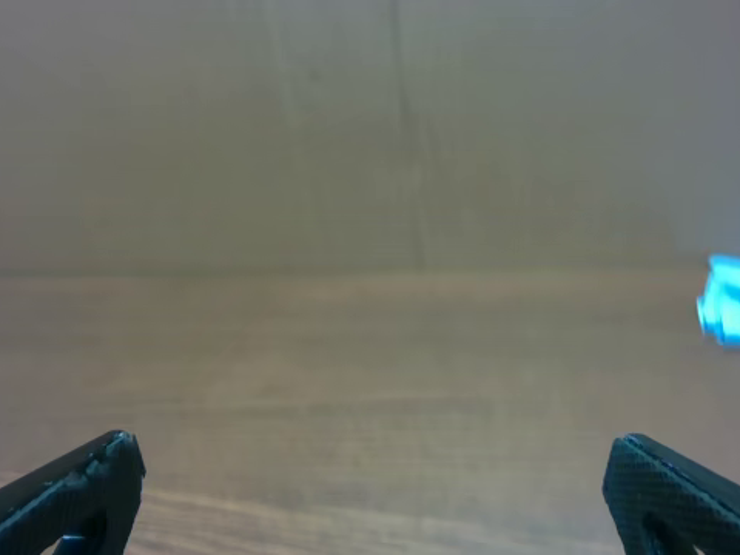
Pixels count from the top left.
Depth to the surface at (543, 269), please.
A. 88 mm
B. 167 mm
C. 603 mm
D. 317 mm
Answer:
C
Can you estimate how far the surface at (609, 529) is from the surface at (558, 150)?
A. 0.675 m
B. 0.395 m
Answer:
B
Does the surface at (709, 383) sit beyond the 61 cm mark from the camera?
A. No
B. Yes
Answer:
A
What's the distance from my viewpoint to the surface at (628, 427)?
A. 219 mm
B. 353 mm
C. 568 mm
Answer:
B
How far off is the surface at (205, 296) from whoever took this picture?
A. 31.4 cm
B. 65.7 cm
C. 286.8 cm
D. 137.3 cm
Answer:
B
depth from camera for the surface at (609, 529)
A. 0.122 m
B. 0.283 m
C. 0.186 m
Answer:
B
